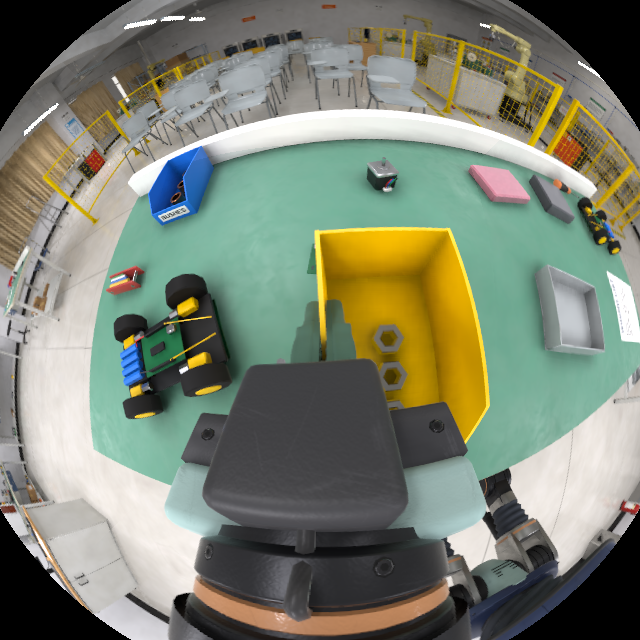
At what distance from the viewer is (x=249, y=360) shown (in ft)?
0.91

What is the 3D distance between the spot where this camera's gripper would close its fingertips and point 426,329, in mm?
98

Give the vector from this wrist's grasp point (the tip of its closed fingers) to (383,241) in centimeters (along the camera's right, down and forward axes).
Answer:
(4.3, -5.0, -1.6)

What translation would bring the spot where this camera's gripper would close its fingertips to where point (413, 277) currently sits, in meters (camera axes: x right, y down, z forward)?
(0.088, -0.035, 0.036)

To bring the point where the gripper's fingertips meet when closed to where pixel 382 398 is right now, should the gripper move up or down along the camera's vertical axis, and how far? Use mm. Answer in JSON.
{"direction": "down", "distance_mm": 22}

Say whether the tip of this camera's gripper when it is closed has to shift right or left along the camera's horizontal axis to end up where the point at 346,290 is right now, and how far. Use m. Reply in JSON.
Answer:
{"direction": "right", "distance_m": 0.021}

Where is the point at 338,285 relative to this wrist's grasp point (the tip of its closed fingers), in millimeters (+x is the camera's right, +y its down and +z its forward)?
(14, -25, 40)

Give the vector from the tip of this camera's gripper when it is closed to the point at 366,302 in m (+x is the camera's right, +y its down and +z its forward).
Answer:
(0.039, -0.009, 0.033)

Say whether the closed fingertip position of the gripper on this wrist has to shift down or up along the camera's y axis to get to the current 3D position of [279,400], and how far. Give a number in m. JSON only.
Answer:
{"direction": "down", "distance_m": 0.023}

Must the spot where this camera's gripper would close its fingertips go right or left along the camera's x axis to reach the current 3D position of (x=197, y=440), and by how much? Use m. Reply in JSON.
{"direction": "left", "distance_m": 0.041}

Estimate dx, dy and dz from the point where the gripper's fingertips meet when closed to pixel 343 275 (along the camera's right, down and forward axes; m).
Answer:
(0.018, -0.034, 0.034)

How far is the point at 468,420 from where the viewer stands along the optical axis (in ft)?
0.39

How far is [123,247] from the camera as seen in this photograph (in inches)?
15.00

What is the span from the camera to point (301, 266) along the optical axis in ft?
1.00

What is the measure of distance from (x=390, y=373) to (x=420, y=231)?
11.7 cm

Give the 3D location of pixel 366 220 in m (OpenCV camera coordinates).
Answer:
(0.072, -0.155, 0.320)

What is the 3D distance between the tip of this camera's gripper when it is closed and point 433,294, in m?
0.10

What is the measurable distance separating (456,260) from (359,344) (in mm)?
105

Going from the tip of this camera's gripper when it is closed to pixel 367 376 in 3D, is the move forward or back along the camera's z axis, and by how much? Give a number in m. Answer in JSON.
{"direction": "back", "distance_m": 0.124}

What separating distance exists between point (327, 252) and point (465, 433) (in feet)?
0.56
